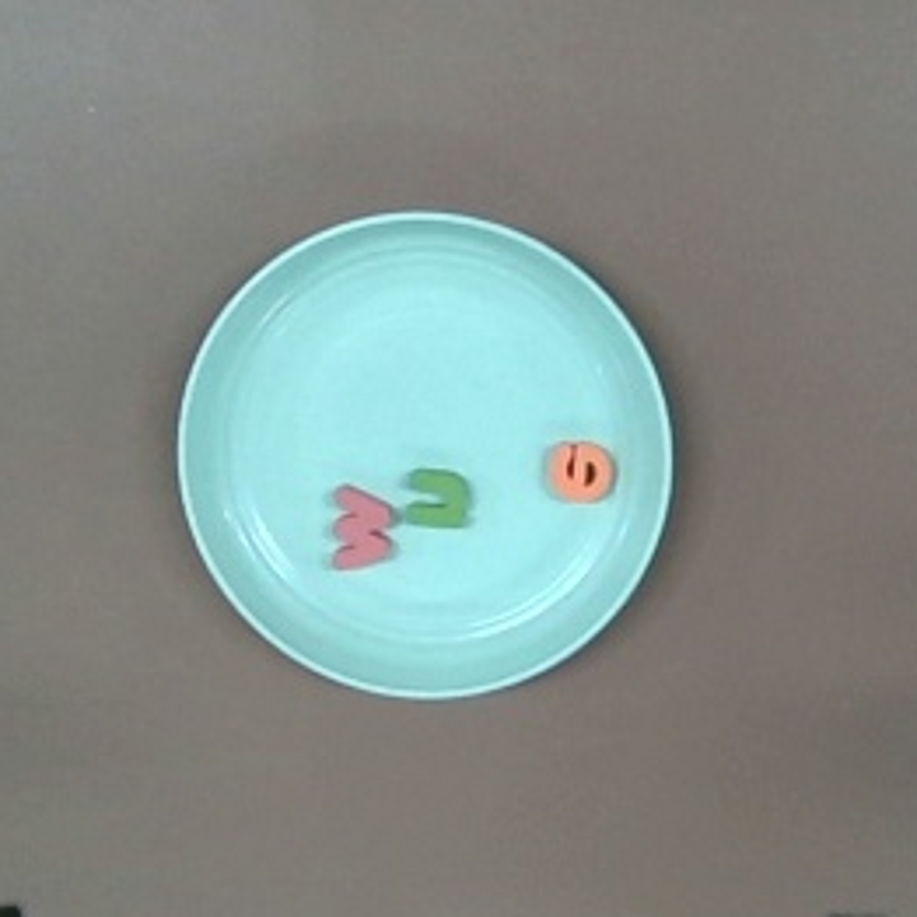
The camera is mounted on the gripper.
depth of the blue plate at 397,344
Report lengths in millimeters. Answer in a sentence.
Measured from the camera, the blue plate at 397,344 is 555 mm away.
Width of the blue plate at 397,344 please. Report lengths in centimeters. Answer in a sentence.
The true width of the blue plate at 397,344 is 19.8 cm.
